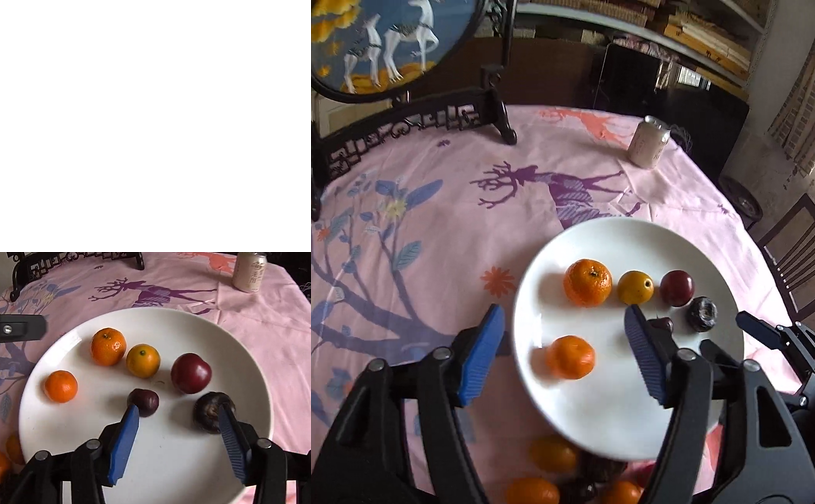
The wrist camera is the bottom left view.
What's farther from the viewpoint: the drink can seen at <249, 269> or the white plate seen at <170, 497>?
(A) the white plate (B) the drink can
B
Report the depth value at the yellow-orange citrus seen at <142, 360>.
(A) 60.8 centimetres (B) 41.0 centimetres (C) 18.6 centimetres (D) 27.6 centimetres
C
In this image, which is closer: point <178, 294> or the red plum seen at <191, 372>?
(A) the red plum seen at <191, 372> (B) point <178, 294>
A
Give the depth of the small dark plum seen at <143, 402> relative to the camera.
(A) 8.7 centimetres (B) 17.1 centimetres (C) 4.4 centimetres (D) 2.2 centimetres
B
